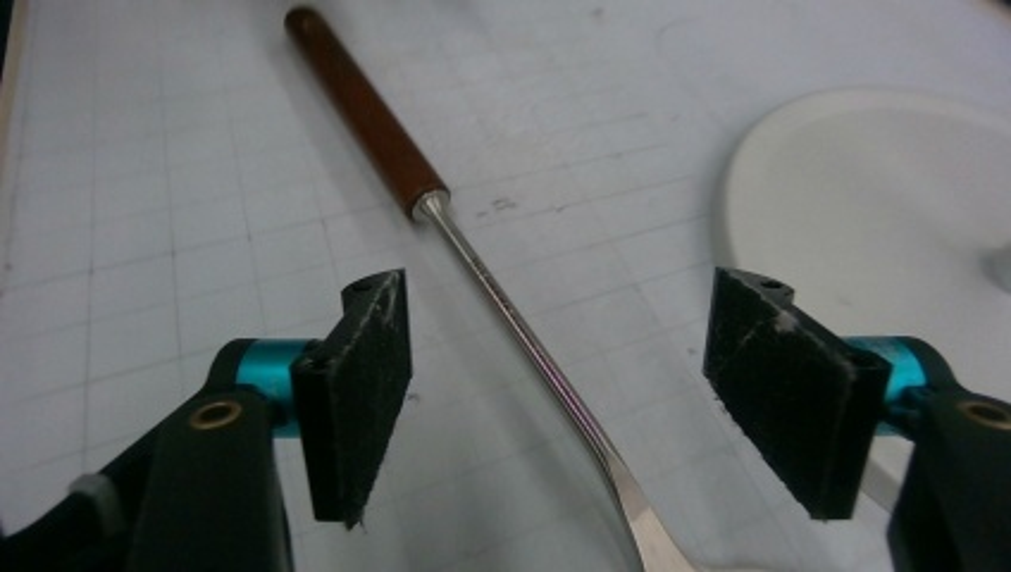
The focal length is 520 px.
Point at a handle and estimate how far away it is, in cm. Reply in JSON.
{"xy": [401, 165], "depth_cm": 18.7}
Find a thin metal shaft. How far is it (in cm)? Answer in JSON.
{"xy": [644, 523], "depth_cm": 13.8}
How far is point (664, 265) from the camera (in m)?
0.188
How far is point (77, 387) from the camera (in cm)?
14.6
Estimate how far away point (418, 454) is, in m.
0.143
